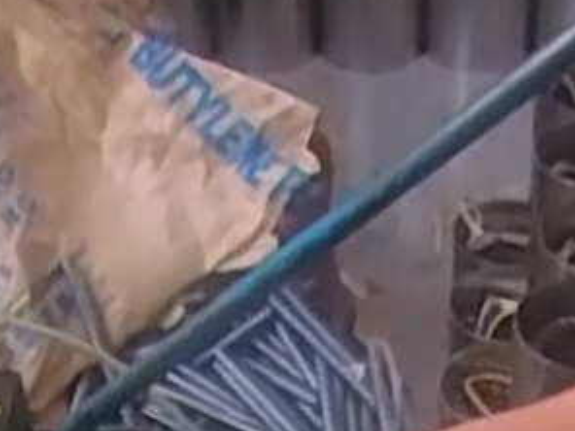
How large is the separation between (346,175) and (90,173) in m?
0.794

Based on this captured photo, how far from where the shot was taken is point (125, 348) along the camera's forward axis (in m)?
1.020

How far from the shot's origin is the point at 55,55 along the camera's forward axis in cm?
107.8

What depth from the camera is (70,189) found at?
1.052m

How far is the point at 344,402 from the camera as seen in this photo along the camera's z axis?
1.051m

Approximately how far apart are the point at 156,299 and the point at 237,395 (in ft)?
0.305

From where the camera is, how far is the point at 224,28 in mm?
1709

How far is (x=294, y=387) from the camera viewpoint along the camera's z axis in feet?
3.451

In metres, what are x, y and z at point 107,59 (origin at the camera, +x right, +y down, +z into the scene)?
(-0.137, -0.120, 1.071)

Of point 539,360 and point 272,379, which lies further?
point 272,379

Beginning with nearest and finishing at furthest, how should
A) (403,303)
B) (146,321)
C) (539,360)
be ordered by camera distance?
(539,360) < (146,321) < (403,303)

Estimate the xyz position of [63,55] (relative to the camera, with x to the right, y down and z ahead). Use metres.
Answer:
(-0.173, -0.124, 1.076)

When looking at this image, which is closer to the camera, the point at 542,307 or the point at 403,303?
the point at 542,307

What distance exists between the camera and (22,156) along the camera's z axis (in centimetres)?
102.5

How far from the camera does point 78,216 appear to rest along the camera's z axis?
1.048 metres

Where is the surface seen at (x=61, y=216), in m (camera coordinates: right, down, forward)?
(-0.168, 0.001, 1.041)

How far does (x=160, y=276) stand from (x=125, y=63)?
0.543 feet

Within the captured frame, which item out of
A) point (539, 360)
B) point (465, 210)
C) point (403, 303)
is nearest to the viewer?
point (539, 360)

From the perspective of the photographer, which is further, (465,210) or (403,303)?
(403,303)

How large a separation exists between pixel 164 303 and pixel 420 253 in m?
0.291

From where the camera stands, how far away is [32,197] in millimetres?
1026

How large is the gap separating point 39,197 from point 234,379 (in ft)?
0.646

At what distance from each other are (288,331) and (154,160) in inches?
6.44
